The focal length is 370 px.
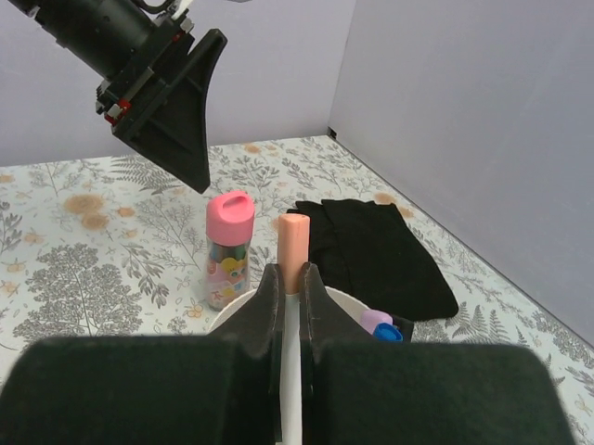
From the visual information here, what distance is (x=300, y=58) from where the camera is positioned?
0.69 meters

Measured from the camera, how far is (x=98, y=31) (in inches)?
9.36

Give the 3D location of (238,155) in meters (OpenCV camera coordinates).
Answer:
(-0.103, -0.126, 0.645)

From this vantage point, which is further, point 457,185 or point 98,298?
point 457,185

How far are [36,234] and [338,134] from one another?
58.8cm

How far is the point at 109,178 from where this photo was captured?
0.53 m

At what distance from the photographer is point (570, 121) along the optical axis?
17.19 inches

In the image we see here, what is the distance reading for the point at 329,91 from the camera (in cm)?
77.2

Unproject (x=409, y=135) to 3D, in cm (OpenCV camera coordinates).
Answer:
(19.8, -16.0, 64.0)

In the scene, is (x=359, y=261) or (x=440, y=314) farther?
(x=359, y=261)

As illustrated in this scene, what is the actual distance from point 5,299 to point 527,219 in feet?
2.04

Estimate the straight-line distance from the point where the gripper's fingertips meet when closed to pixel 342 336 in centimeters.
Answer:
7.3

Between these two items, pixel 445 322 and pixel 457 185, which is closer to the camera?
pixel 445 322

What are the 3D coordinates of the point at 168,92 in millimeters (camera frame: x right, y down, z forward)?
(-86, -90, 242)

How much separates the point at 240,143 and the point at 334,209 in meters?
0.26

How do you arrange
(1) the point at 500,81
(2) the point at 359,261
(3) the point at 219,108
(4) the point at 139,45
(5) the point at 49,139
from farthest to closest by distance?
(3) the point at 219,108 → (5) the point at 49,139 → (1) the point at 500,81 → (2) the point at 359,261 → (4) the point at 139,45

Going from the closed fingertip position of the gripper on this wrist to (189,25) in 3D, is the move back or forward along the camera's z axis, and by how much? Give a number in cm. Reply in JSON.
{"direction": "forward", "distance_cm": 10.5}

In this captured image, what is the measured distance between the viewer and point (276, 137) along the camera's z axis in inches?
30.48

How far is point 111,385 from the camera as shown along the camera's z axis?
0.03 meters

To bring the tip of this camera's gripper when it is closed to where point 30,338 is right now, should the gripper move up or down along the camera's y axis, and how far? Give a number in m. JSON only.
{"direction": "down", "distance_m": 0.081}

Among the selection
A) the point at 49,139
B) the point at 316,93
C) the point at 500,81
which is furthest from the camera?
the point at 316,93

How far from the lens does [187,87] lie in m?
0.25

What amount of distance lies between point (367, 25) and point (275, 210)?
1.347 ft

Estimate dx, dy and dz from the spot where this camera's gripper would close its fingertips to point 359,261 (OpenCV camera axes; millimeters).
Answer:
(78, 24, 301)

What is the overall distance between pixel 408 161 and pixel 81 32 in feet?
1.76

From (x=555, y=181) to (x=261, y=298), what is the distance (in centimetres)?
50.0

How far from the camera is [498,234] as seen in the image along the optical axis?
0.54 metres
